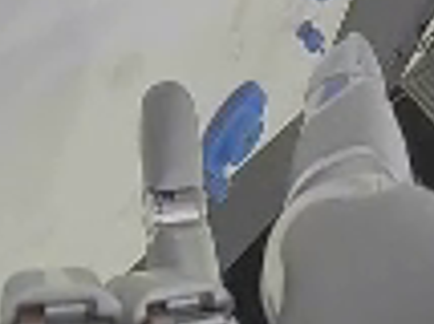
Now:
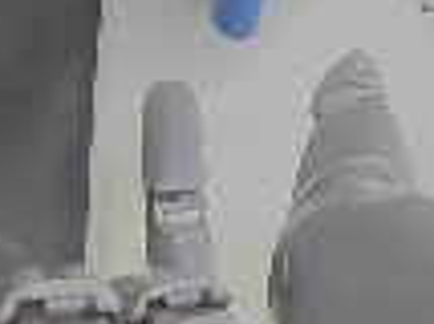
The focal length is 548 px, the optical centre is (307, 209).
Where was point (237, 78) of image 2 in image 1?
out of view
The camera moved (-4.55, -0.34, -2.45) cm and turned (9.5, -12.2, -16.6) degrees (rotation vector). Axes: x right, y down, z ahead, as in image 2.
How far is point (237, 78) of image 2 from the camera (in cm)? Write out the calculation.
Match in image 1: out of view, so can't triangulate
Depth ≈ 19.3 cm
